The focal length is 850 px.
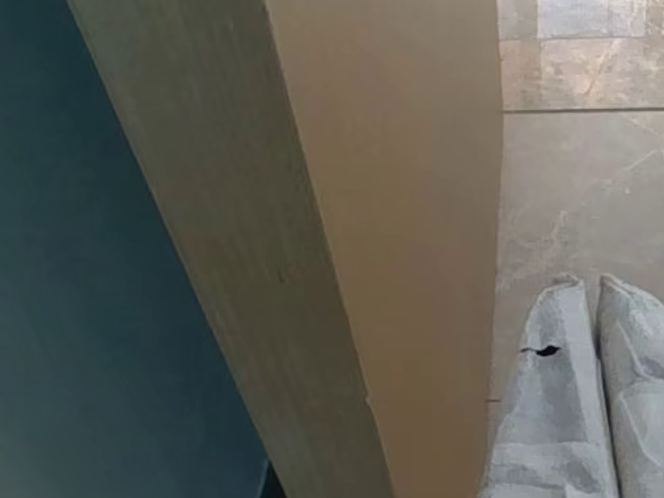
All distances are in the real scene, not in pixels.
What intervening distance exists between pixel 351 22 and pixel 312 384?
5.93 inches

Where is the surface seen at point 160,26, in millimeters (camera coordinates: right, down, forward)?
(-48, -64, 277)

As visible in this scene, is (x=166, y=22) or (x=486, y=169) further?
(x=486, y=169)

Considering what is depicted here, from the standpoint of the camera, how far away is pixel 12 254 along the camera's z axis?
51.9 centimetres

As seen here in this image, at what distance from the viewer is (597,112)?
4.525ft

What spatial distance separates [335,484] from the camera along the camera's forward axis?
413 millimetres

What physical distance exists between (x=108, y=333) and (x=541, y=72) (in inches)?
43.03

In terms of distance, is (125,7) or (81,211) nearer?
(125,7)

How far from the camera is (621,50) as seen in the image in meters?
1.52

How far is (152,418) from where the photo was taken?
0.66 meters

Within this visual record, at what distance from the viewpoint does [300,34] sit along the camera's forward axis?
0.972 ft

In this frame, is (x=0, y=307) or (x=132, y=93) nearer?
(x=132, y=93)

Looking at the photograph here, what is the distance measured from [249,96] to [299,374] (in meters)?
0.13

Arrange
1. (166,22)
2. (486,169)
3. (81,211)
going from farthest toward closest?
(486,169), (81,211), (166,22)

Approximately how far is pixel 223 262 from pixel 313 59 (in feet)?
0.26

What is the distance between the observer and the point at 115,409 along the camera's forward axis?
0.61m

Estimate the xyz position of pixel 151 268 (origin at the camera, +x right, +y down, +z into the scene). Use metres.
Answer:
(-0.129, 0.016, 0.677)

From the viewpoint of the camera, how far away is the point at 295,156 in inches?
11.62

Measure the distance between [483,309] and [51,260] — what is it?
50.6 centimetres

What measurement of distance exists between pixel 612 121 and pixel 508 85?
0.680 feet

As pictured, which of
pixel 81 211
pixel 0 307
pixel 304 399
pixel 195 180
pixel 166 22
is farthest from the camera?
pixel 81 211

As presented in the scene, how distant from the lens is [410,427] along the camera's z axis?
46.2cm

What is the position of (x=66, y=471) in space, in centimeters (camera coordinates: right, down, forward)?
(-15.7, 13.6, 54.7)
